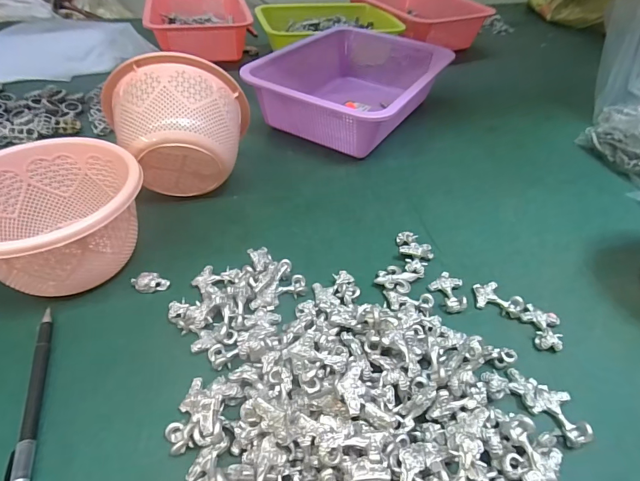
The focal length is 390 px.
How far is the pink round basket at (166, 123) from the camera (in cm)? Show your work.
Edge pixels: (103, 112), (250, 112)
Real span: about 15.6 cm
Span in the image = 250 - 103 = 147 px
Distance = focal length * real span / span in the image = 390 * 15.6 / 147 = 41.4 cm
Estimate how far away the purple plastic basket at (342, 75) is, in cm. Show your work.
Edge pixels: (245, 64), (414, 110)
Real span: about 26.7 cm
Span in the image = sqrt((414 - 245)^2 + (110 - 64)^2) = 175 px
Distance = focal length * real span / span in the image = 390 * 26.7 / 175 = 59.5 cm
